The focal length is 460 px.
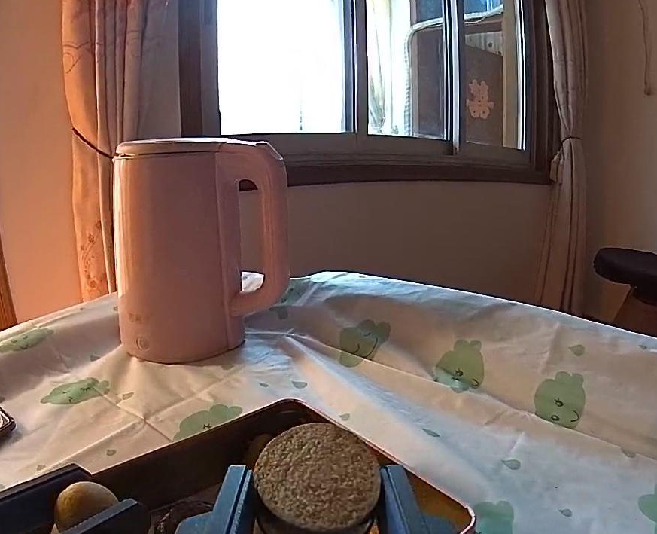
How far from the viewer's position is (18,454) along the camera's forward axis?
27.4 cm

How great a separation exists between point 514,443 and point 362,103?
1.373 meters

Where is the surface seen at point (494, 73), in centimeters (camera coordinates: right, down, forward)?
(78.3, -95.5, 198.2)

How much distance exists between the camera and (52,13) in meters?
0.819

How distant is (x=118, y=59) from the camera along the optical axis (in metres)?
0.873

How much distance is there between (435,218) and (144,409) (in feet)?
4.917

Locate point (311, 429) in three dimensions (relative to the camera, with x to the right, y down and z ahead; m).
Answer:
(-0.004, 0.042, 0.116)

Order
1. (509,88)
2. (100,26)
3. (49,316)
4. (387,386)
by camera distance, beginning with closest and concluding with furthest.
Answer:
(387,386)
(49,316)
(100,26)
(509,88)

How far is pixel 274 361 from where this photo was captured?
42.4 centimetres

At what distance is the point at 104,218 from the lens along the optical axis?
36.72 inches

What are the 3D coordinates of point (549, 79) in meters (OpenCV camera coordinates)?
(1.087, -0.987, 2.003)

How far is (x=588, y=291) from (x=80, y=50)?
2.390m

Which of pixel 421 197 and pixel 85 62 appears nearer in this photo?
pixel 85 62

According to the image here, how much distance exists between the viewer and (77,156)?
0.914 metres

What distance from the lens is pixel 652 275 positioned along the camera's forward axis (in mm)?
1560

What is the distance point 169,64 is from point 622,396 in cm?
112.3

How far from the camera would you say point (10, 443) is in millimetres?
286

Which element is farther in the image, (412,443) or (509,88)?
(509,88)

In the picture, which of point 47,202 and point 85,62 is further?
point 47,202

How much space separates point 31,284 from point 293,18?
1.086m

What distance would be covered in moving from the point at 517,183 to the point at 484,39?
2.301ft

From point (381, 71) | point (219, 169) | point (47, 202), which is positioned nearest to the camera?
point (219, 169)

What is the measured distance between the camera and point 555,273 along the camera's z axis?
2149 mm
